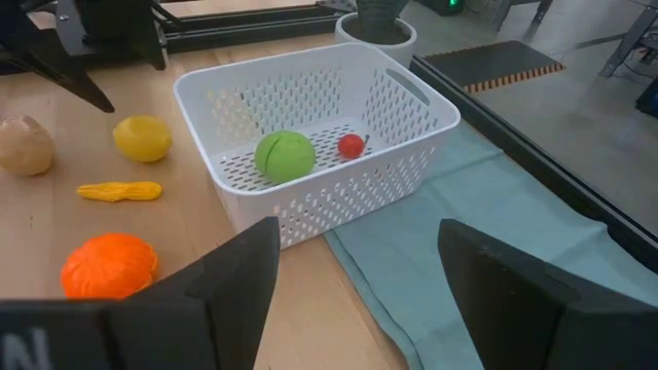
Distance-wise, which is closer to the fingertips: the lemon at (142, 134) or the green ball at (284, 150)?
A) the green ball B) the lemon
A
